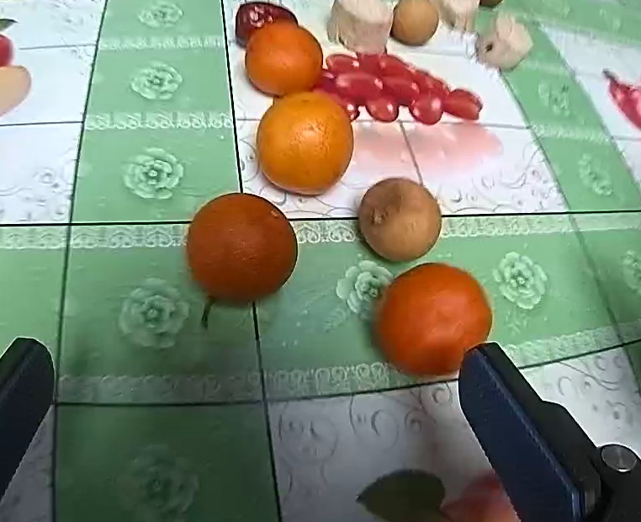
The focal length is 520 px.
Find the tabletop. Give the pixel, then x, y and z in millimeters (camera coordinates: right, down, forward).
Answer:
(168, 502), at (-37, 63, 120)

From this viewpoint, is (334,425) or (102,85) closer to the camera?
(334,425)

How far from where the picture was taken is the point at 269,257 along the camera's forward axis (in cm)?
13.7

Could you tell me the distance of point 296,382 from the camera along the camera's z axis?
0.477 feet

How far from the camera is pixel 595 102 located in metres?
0.25

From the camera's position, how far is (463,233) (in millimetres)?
185

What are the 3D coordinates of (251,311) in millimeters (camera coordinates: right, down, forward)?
(-20, 15, 154)

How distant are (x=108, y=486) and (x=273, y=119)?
11.9 centimetres

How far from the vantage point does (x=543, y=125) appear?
22.9 cm

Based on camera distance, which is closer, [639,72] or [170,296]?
[170,296]

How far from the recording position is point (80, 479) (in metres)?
0.12

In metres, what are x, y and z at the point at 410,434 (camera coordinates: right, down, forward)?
(0.027, 0.050, 0.143)

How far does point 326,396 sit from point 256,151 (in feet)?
0.27

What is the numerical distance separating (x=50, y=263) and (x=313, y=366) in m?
0.09

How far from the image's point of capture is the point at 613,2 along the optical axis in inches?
13.52

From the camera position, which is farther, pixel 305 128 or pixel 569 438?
pixel 305 128

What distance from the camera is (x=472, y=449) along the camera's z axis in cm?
14.3

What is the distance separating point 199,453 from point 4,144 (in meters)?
0.13
